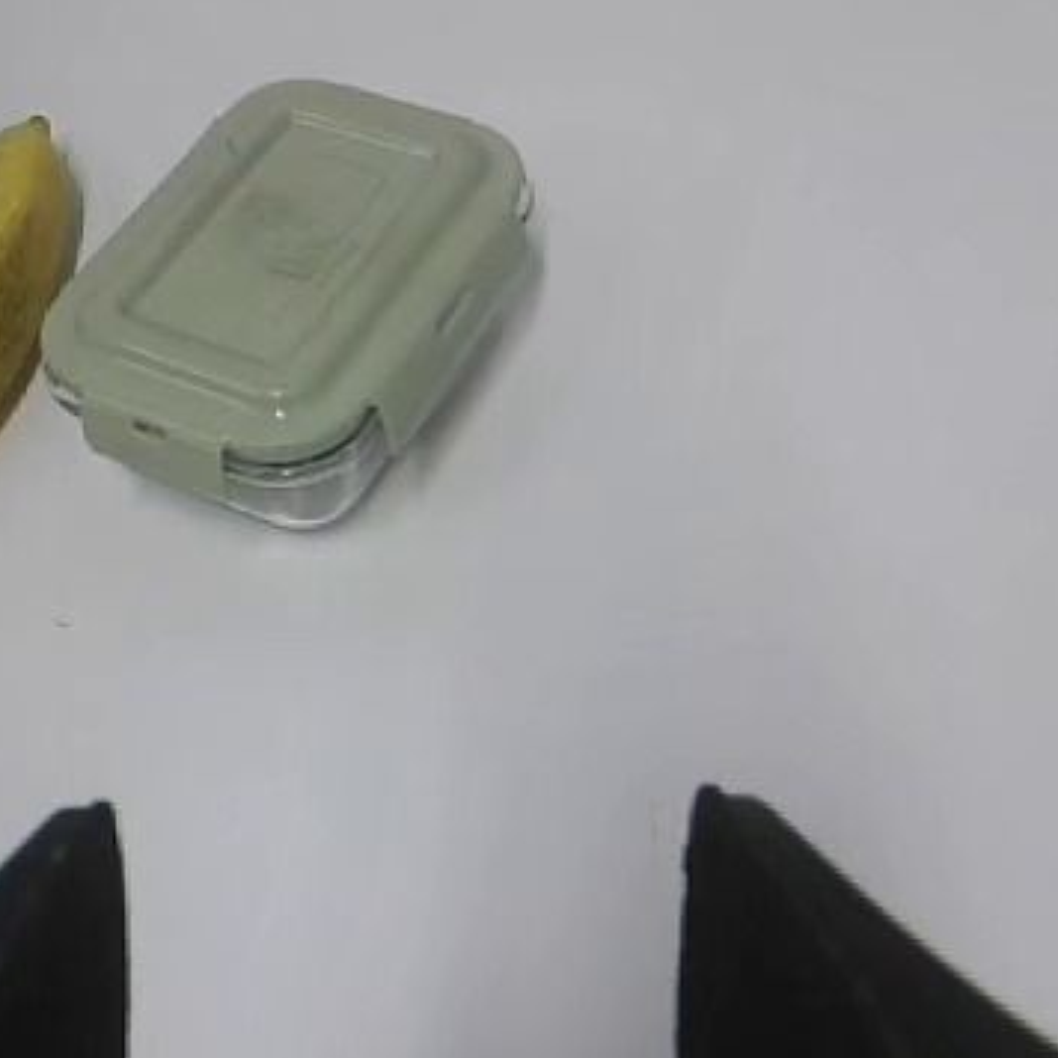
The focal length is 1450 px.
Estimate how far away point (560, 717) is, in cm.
38.4
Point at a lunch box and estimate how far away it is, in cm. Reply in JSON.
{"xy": [292, 280], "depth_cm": 40.1}
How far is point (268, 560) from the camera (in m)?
0.42
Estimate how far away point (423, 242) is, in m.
0.41
